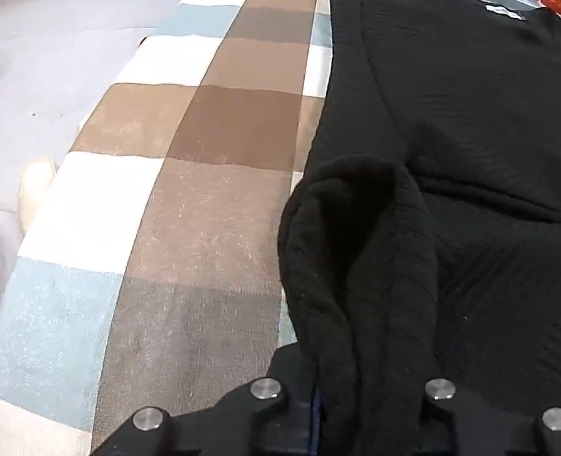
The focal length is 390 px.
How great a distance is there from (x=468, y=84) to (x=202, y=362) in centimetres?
24.6

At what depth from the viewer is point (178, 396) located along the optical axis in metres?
0.136

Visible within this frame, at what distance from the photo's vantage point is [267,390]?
3.34 inches

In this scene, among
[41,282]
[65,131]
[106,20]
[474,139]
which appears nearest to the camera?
[41,282]

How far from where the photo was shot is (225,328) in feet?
0.502

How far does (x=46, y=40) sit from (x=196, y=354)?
1702 millimetres

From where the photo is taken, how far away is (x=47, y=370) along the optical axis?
0.443 ft

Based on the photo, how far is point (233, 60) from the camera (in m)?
0.268

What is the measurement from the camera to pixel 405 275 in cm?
10.2

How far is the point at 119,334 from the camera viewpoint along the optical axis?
14.8 centimetres

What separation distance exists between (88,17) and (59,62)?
38.4cm

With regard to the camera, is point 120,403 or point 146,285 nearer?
point 120,403

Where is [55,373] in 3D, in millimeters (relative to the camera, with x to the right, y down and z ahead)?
(-97, 60, 135)

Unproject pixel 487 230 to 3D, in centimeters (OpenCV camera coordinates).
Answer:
(9.3, 0.2, 15.7)

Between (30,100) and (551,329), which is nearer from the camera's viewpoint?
(551,329)

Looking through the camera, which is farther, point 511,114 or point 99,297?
point 511,114

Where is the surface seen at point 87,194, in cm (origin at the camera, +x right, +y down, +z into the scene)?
(-10.5, -1.7, 19.1)

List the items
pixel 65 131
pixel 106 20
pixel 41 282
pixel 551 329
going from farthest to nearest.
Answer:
pixel 106 20 → pixel 65 131 → pixel 41 282 → pixel 551 329

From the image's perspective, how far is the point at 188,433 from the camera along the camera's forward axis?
7.5 centimetres

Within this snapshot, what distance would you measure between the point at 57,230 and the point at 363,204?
15.2 centimetres

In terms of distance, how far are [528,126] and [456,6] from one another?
0.195 metres

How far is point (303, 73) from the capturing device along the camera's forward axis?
261 millimetres

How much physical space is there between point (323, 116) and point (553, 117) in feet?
0.598
